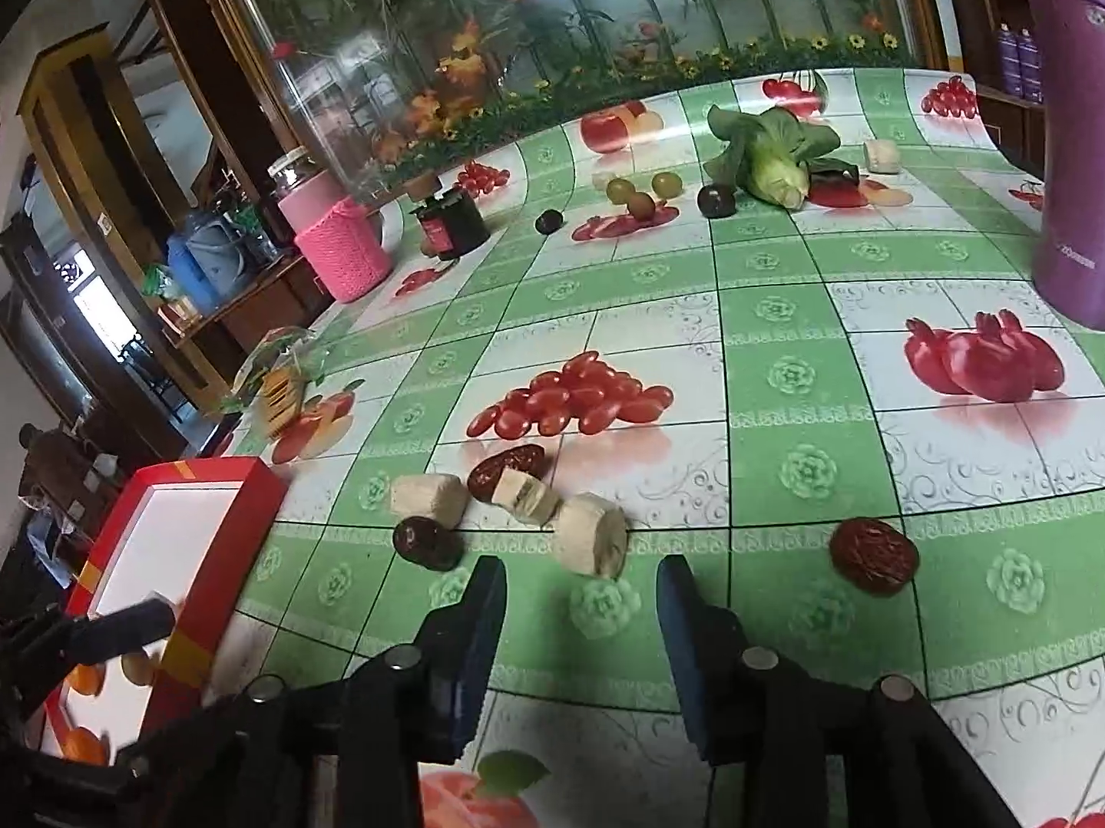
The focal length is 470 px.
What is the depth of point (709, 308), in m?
0.22
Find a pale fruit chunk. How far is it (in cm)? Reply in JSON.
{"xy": [526, 496], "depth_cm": 15.9}
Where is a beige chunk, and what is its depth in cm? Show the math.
Position in the image: (590, 528)
Endpoints: (584, 574), (596, 496)
Size in the image = √((596 − 584)² + (574 − 496)²) = 79 px
Real size ≈ 2.4 cm
Depth = focal length × real size / size in the image = 470 × 2.4 / 79 = 14.3 cm
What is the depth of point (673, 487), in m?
0.16
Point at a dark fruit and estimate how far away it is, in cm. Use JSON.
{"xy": [718, 199], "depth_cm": 28.7}
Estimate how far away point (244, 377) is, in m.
0.34
